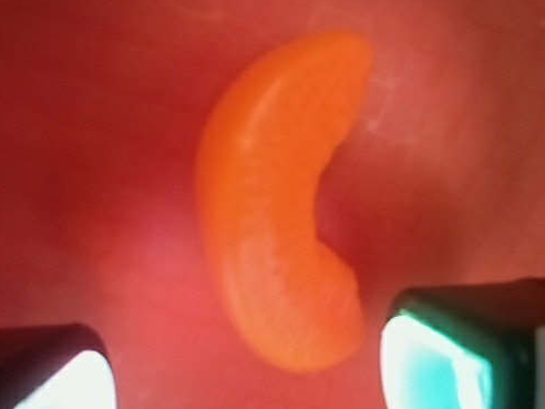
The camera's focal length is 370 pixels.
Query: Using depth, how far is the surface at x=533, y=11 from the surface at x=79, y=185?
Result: I'd say 10.9cm.
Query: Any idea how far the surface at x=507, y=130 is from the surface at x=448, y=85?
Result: Estimated: 1.9cm.
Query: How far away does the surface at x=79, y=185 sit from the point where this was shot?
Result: Approximately 7.6cm.
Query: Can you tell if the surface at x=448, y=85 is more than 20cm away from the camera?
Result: No.
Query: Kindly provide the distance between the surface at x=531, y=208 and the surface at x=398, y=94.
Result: About 4.7cm, straight-line.
